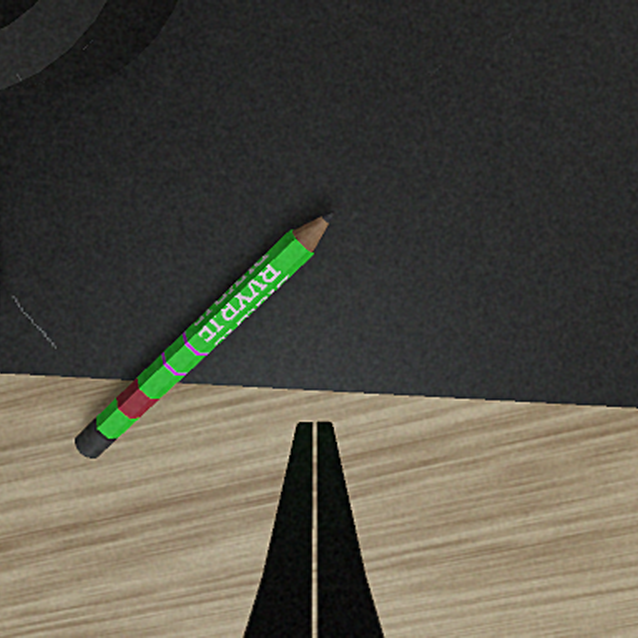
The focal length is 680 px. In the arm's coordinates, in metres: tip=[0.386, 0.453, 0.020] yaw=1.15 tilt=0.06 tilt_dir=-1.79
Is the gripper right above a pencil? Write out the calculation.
Pencil: at (201, 336)
Spot straight below the gripper: (328, 308)
Offset right in the image ≈ -0.038 m
Offset up in the image ≈ -0.006 m
Image right, in the arm's axes = (cos(yaw), sin(yaw)) = (cos(1.15), sin(1.15)) = (0.408, 0.913)
Image up, in the arm's axes = (-sin(yaw), cos(yaw)) = (-0.913, 0.408)
Move = offset right × image right + offset up × image up = -0.038 × (0.408, 0.913) + (-0.006) × (-0.913, 0.408) = (-0.010, -0.037) m
New position = tip + move = (0.386, 0.453) + (-0.010, -0.037) = (0.376, 0.416) m
Length of the move = √((-0.010)² + (-0.037)²) = 0.038 m
Lined up (within 0.02 m)? 0.038 ≥ 0.02, so no
